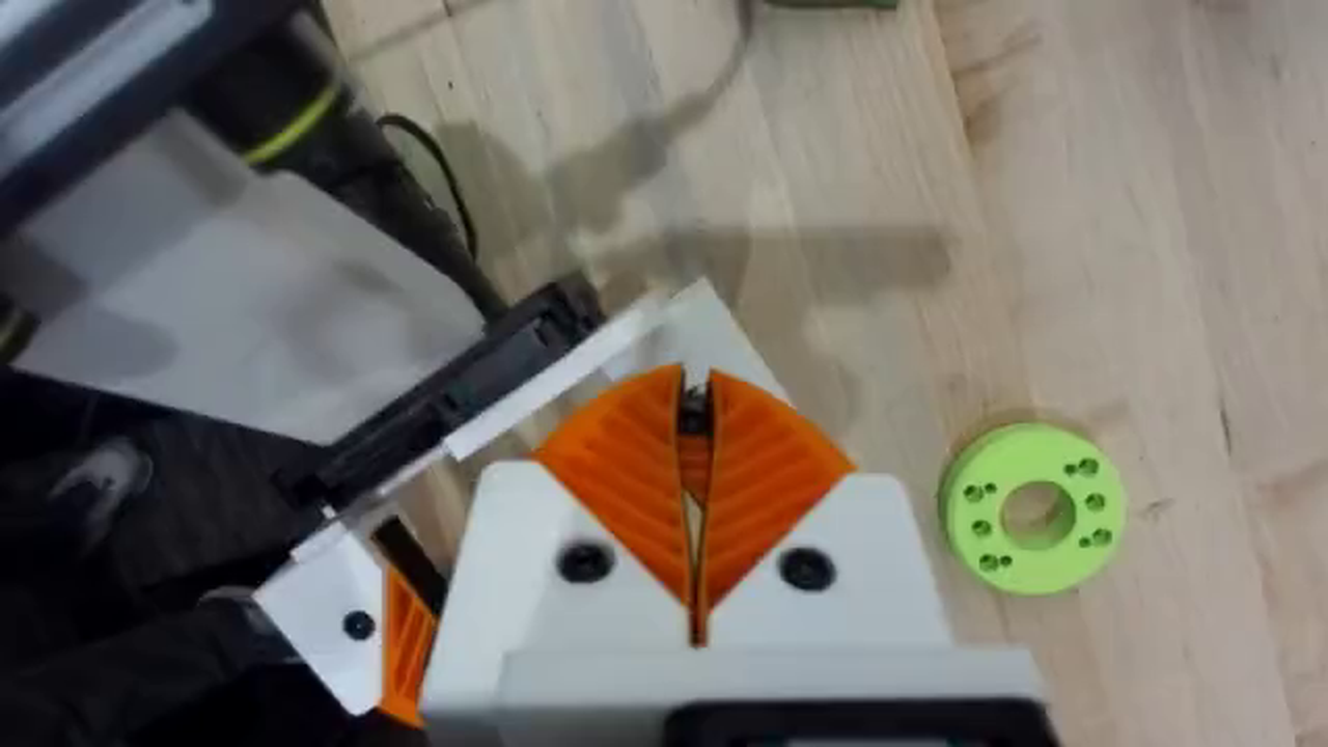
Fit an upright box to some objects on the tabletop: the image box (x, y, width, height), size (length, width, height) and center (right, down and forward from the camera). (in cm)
1. green plastic ring: [942, 423, 185, 173]; [9.1, 8.7, 2.2]; [19.0, 6.9, 39.6] cm

